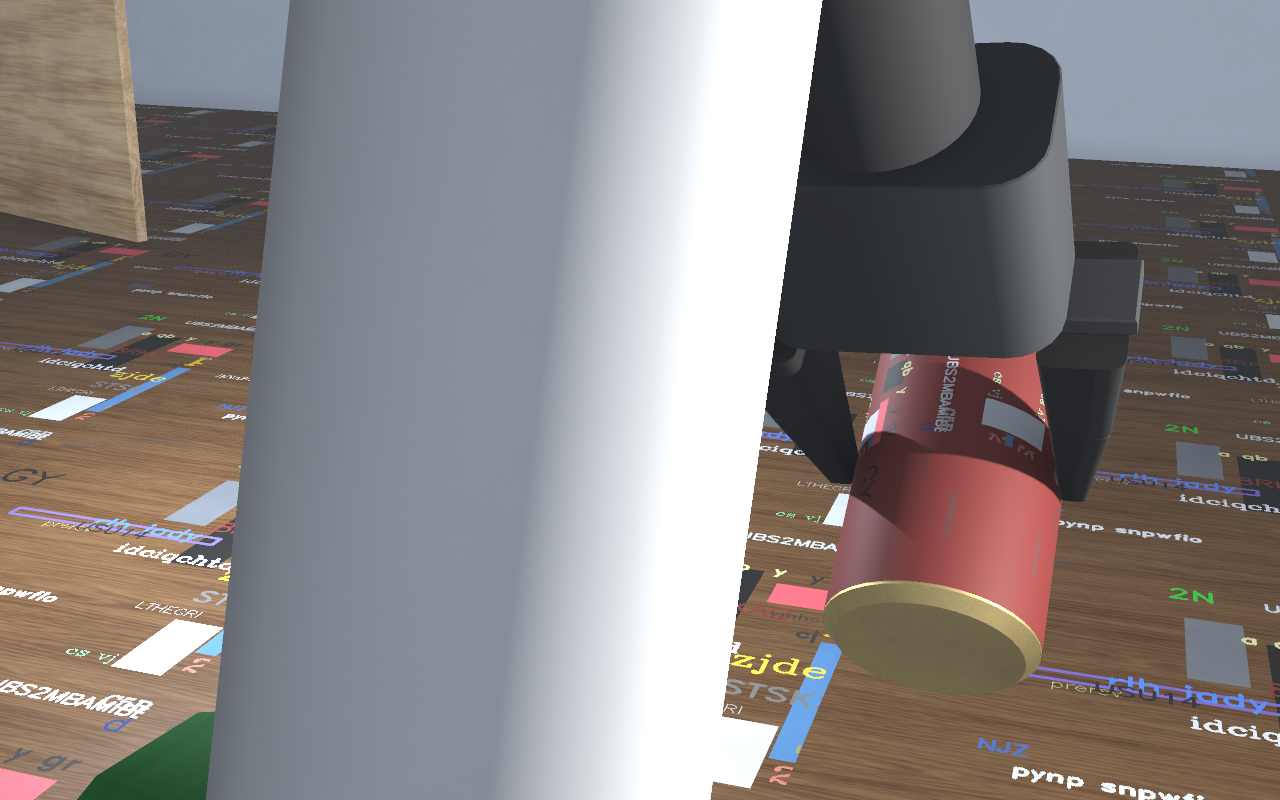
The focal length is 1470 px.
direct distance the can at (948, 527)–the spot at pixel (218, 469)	0.729 m
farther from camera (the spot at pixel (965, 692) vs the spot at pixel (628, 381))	the spot at pixel (965, 692)
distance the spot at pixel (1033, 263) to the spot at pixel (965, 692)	0.165 m
